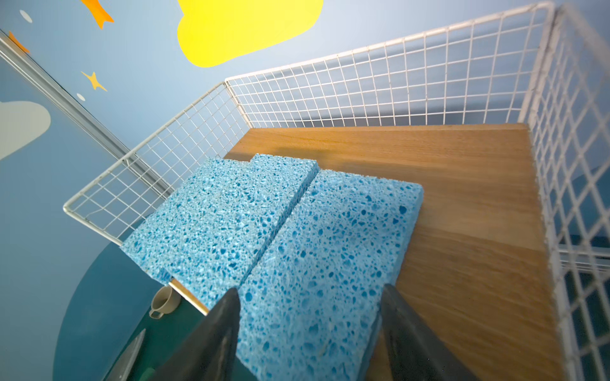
Q1. Estimate depth: the surface at <409, 348>. Roughly is fine.
A1. 7cm.

Q2. Measure the straight-line distance from the surface at <377, 311> to the surface at <89, 260>. Roughly is fine.
A2. 85cm.

Q3. distance camera the surface at <286, 299>
Roughly is fine.
A3. 11cm.

Q4. I need to know which is nearer the camera, the surface at <491, 289> or the surface at <212, 62>.
A4. The surface at <491, 289>.

